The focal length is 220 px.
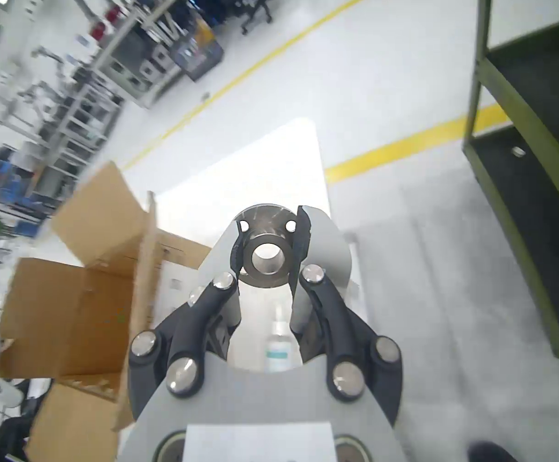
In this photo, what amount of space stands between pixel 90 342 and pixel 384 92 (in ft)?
5.049

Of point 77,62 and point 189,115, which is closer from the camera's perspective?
point 189,115

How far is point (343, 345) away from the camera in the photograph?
0.065 m

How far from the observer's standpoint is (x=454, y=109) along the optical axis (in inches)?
35.92

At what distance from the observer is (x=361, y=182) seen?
103.5cm

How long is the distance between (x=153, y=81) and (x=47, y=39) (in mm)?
3443

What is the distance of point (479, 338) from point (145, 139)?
3.632 metres

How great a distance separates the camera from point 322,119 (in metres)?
1.302

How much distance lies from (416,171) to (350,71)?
84.4 cm

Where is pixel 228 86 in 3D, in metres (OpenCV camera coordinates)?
(-0.507, -1.416, 2.079)

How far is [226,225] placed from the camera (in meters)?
0.493

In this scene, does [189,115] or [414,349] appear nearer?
[414,349]

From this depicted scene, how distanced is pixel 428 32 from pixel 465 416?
1.728 meters

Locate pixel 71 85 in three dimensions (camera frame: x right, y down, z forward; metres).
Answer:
(-4.077, -2.854, 3.821)

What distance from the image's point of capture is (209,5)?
8.030 ft

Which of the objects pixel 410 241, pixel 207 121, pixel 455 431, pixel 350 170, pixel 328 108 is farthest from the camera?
pixel 207 121

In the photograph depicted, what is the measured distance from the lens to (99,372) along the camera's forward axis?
442mm

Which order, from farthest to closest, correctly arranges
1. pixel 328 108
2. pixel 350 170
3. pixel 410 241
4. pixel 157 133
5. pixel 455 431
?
pixel 157 133 → pixel 328 108 → pixel 350 170 → pixel 410 241 → pixel 455 431

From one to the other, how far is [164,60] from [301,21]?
1.922 m

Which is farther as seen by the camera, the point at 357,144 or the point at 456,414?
the point at 357,144

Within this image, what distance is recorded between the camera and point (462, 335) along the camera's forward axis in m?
0.662

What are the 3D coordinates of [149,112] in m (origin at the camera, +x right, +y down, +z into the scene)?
(-1.960, -1.770, 3.140)

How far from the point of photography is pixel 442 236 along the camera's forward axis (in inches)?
30.99
